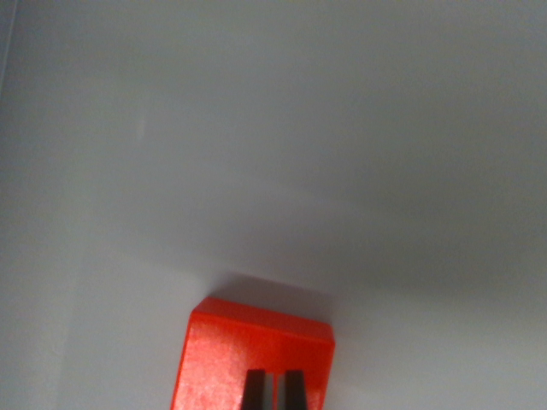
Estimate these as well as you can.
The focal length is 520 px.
The picture puts the red block located at (252, 364) at a depth of 15.4 cm.
Taking depth into account, the red block located at (252, 364) and the pale counter located at (273, 154) are 6.6 cm apart.
The distance separating the point at (52, 106) and the point at (249, 216) is roughly 7.3 cm.
As the crow flies, the point at (485, 127) to the point at (531, 233) is 3.7 cm.
Straight-line distance, the point at (42, 17) to the point at (82, 357): 11.1 cm.
